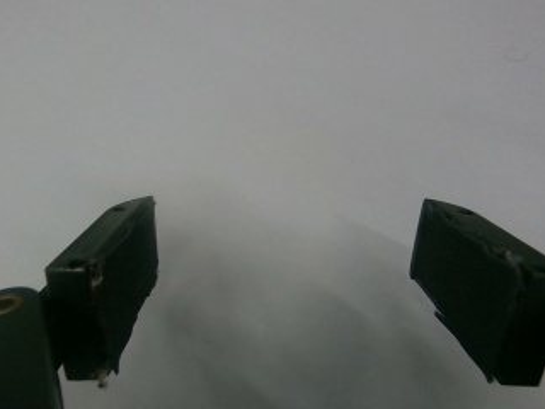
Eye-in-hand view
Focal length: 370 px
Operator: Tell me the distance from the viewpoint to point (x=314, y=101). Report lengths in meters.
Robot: 0.184 m.
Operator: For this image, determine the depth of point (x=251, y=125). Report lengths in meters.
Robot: 0.168 m.
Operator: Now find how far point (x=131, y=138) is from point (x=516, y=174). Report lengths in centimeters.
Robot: 17.3 cm.
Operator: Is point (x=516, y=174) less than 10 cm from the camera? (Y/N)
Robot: N.
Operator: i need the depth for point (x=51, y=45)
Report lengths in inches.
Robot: 7.0 in.
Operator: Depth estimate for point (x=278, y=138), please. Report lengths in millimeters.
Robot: 166 mm.
